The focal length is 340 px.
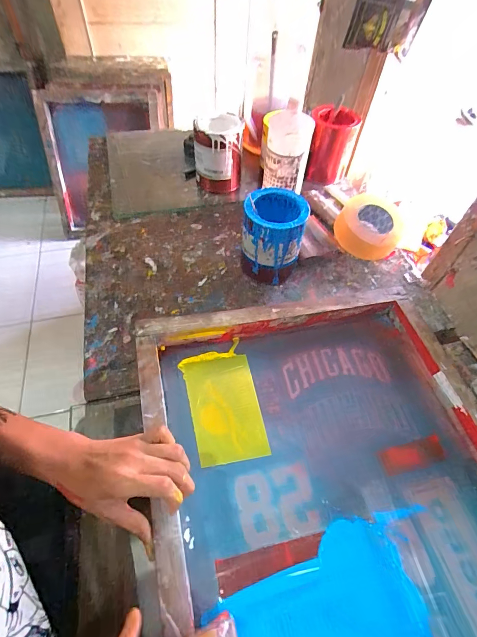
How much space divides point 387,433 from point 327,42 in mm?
973

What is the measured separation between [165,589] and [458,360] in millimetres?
530

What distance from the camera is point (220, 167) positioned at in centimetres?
73.4

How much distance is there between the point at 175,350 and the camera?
0.51 m

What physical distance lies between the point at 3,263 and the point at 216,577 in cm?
151.9

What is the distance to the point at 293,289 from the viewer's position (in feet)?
2.11

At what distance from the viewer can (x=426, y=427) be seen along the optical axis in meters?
0.48

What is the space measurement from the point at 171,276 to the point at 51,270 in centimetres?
103.0

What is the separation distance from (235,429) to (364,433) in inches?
7.14

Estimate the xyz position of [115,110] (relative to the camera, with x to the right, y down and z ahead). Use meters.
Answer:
(-0.463, -0.785, 1.272)

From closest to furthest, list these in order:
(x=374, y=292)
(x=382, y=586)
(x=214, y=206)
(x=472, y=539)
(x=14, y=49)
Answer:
1. (x=382, y=586)
2. (x=472, y=539)
3. (x=374, y=292)
4. (x=214, y=206)
5. (x=14, y=49)

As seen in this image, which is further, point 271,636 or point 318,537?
point 318,537

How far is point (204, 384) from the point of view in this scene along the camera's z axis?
0.49 m

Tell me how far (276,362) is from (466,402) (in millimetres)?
269

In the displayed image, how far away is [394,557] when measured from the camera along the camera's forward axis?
38.3 centimetres

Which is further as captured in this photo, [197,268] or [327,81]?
[327,81]

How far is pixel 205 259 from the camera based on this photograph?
2.195 ft

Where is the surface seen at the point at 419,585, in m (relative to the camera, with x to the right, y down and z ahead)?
(0.199, 0.294, 0.371)

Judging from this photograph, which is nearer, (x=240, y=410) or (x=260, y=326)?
(x=240, y=410)

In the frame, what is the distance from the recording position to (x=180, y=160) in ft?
2.79

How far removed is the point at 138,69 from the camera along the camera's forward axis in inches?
51.79

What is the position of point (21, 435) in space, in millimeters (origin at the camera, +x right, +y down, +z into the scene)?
(-229, 124, 356)

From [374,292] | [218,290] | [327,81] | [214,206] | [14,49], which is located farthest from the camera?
[14,49]
